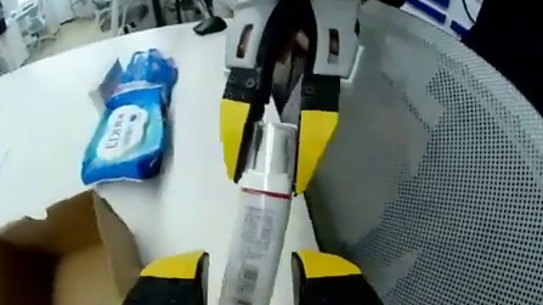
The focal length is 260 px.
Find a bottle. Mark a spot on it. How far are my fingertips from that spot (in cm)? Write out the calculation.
Where the fingertips would meet: at (247, 238), depth ≈ 12.4 cm
Bottle: at (265, 181), depth ≈ 13.1 cm
Forward = object depth - fingertip depth = 13.1 - 12.4 = 0.7 cm
Right of the fingertips ≈ 0.9 cm
Down from the fingertips ≈ -2.9 cm
Distance = √(forward² + right² + down²) = √(0.7² + 0.9² + (-2.9)²) = 3.1 cm
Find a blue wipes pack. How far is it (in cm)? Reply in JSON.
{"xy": [128, 145], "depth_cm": 31.7}
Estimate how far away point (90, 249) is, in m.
0.24
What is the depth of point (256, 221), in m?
0.13
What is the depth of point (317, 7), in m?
0.14
